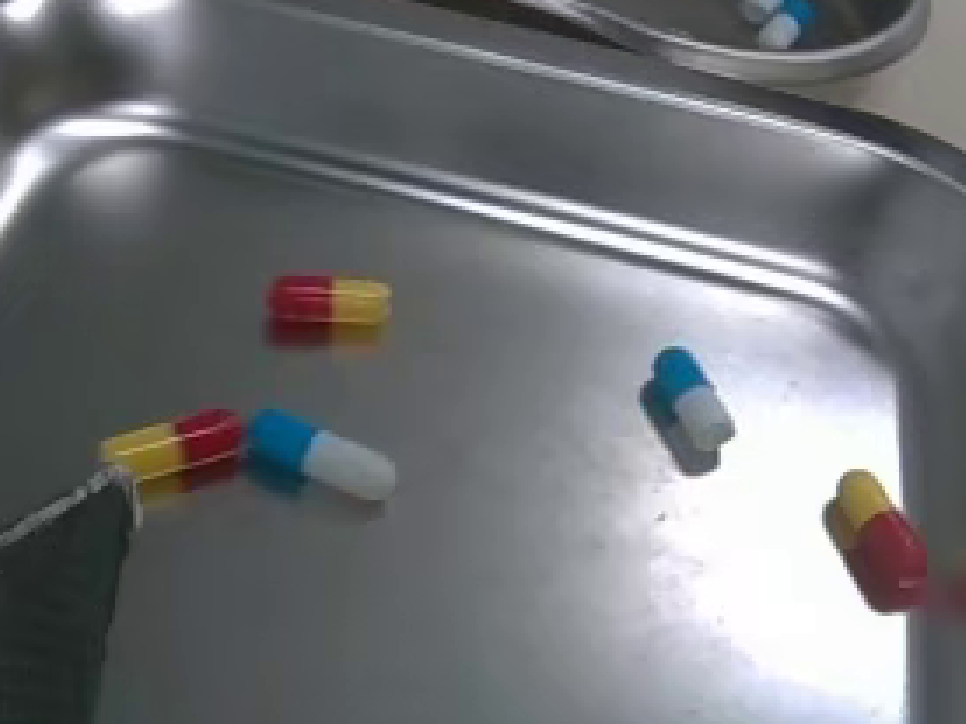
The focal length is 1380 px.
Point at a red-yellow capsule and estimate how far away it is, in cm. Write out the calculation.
Position in the image: (334, 299)
Edges: (271, 300), (390, 300)
Size in pixels = 390 - 271 = 119 px
Physical size ≈ 1.9 cm
Distance from the camera = focal length · physical size / size in pixels = 1380 · 1.9 / 119 = 22.0 cm
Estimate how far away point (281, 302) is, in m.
0.226
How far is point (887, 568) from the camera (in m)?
0.208
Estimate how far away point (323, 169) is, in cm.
25.6
